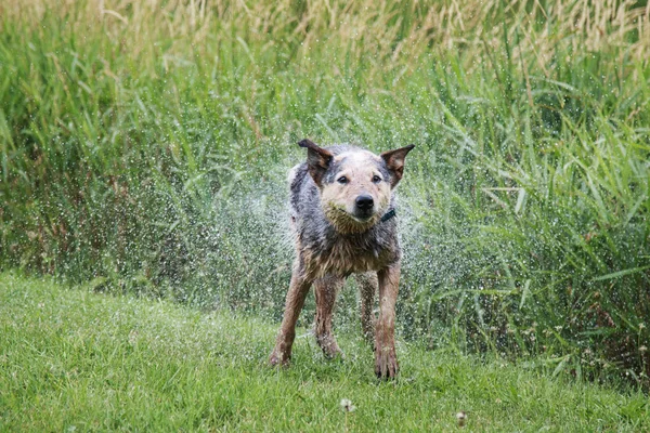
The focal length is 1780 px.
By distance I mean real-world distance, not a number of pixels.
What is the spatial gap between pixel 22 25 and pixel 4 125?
1710mm

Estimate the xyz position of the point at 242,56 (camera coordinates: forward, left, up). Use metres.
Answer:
(16.11, 0.75, 1.45)

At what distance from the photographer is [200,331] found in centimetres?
1127

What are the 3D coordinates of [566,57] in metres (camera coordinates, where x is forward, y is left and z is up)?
(13.45, -1.83, 1.20)

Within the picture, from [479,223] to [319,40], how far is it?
446cm

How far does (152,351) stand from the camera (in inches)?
390

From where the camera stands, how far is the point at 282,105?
590 inches

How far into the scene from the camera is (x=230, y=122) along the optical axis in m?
14.9

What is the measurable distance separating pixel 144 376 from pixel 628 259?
3.10 meters

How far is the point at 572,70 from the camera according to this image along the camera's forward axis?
13.3 meters

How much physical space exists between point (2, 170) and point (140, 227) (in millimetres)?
1509

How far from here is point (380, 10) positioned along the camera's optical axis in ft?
51.8

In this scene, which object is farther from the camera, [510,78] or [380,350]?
[510,78]

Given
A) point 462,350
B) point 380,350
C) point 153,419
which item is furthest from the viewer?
point 462,350

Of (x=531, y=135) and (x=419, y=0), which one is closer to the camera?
(x=531, y=135)

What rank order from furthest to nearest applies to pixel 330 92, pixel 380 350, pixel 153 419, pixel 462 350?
pixel 330 92, pixel 462 350, pixel 380 350, pixel 153 419

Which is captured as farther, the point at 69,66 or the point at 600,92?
the point at 69,66

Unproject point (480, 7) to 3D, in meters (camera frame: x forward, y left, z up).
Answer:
(15.11, -1.32, 1.78)

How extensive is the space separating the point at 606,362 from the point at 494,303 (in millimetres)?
1737

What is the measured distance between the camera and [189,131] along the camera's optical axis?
14.8m

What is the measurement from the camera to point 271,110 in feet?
49.2

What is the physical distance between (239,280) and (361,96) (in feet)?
7.31

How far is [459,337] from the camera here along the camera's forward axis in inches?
466
